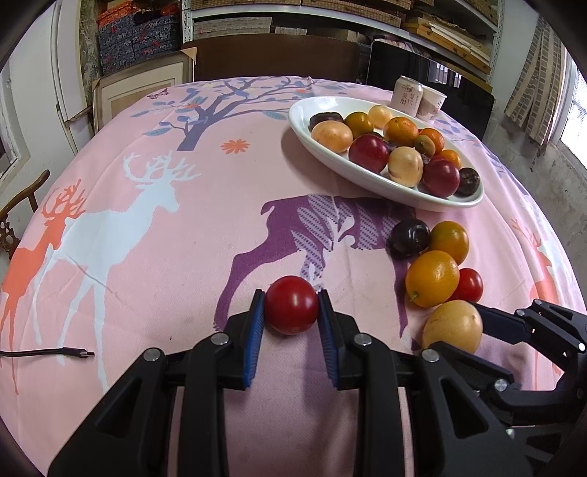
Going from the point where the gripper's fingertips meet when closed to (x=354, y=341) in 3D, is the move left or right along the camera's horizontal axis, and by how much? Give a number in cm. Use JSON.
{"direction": "right", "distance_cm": 2.4}

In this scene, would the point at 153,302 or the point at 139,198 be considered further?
the point at 139,198

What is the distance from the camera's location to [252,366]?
0.249 ft

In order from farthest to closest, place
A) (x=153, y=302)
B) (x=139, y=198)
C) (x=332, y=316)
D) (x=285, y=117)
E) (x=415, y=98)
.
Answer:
(x=415, y=98)
(x=285, y=117)
(x=139, y=198)
(x=153, y=302)
(x=332, y=316)

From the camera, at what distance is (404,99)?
367mm

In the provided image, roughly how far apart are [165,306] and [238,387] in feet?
0.26

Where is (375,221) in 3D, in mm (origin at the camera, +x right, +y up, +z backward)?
(71, 17, -178)

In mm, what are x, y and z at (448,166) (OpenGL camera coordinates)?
(155, 74, -172)

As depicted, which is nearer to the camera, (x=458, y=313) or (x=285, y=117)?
(x=458, y=313)

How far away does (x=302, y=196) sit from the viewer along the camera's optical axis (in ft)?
0.62

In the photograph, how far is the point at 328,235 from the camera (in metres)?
0.17

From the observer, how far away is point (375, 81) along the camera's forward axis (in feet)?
7.37

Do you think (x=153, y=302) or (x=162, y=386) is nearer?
(x=162, y=386)

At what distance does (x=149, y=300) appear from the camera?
0.12 meters

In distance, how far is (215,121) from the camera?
0.909 feet

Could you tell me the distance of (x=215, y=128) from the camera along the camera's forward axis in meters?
0.26

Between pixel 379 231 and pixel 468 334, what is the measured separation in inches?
4.22

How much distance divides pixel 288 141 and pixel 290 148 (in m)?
0.02

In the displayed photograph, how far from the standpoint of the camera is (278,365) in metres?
0.11

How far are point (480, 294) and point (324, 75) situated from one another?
46.68 inches

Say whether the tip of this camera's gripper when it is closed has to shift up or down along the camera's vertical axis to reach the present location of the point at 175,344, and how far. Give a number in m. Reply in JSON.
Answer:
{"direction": "down", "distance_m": 0.023}

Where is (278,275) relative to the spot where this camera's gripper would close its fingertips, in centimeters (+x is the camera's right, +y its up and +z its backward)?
(-0.7, 1.3, -1.1)

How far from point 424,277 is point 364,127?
0.19 meters

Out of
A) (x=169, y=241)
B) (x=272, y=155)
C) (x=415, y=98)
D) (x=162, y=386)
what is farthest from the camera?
(x=415, y=98)

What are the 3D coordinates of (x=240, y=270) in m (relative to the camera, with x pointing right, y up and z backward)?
(-0.032, -0.018, -0.142)

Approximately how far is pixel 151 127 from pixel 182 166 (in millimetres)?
153

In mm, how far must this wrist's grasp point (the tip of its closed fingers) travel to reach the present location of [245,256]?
43
